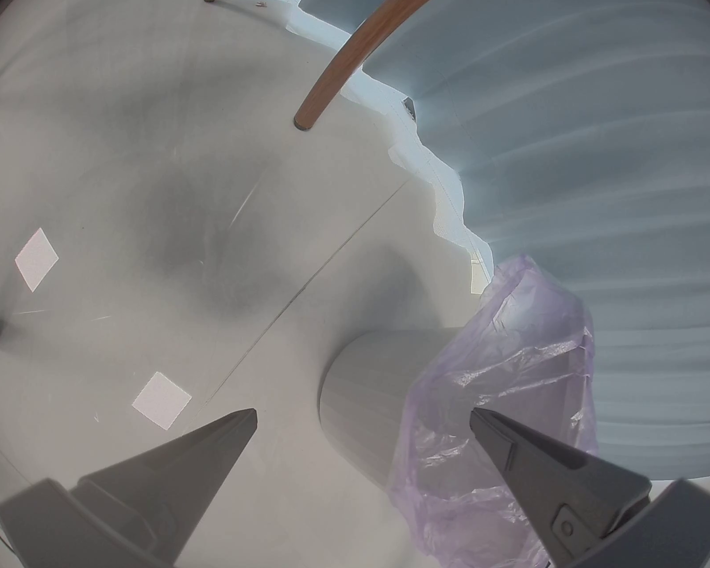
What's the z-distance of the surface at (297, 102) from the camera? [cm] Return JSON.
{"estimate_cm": 28.6}
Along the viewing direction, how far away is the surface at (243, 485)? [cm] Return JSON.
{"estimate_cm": 17.5}
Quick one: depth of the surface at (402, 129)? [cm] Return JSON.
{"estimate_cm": 43.4}
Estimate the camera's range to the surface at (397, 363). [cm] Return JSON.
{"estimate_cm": 19.1}
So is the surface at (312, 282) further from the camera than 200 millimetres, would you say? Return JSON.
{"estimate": true}
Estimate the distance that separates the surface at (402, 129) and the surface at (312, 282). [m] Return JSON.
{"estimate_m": 0.393}
